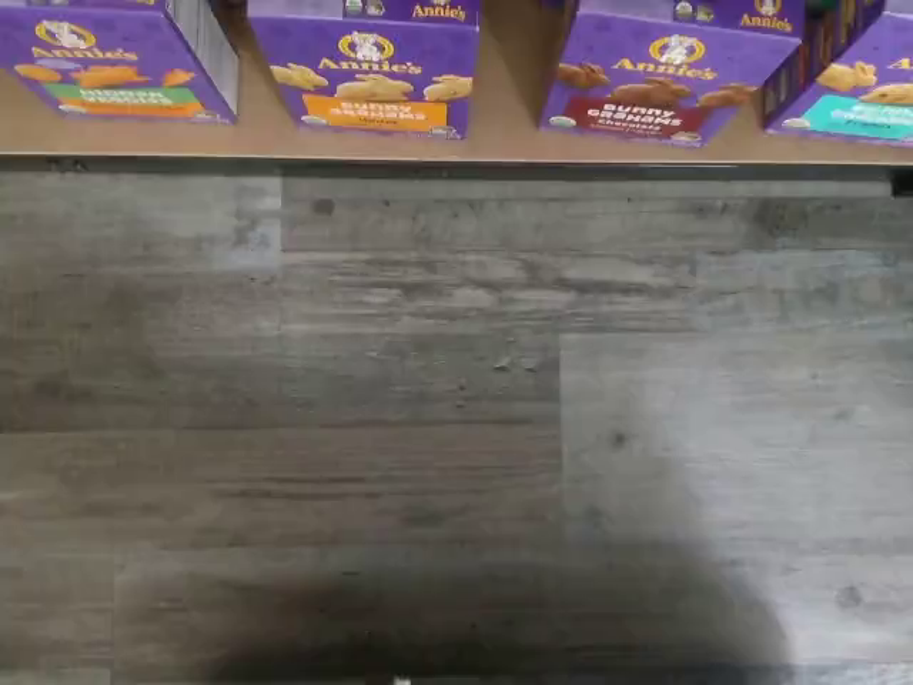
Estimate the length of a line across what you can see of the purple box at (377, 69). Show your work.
True size ~ 13.6 cm
Endpoints: (270, 69), (474, 69)
Size in the image = 474 - 270 = 204 px
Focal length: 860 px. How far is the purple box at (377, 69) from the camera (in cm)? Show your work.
Distance from the camera = focal length * true size / size in the image = 860 * 13.6 / 204 = 57.3 cm
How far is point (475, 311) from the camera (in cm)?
76.6
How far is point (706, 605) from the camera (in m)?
0.754
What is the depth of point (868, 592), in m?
0.763
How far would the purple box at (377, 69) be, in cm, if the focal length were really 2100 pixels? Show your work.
Distance from the camera = focal length * true size / size in the image = 2100 * 13.6 / 204 = 140.0 cm
